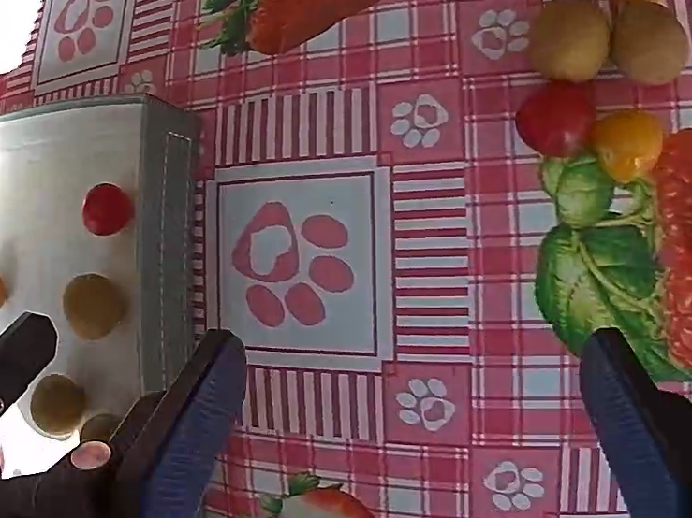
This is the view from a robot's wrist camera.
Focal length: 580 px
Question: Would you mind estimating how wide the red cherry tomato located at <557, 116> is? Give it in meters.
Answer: Probably around 0.02 m.

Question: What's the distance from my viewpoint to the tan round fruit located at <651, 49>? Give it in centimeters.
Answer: It's roughly 16 cm from the lens.

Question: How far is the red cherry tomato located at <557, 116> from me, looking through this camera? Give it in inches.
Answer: It's roughly 6 in from the lens.

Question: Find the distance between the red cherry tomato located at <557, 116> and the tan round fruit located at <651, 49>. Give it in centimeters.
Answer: Looks like 4 cm.

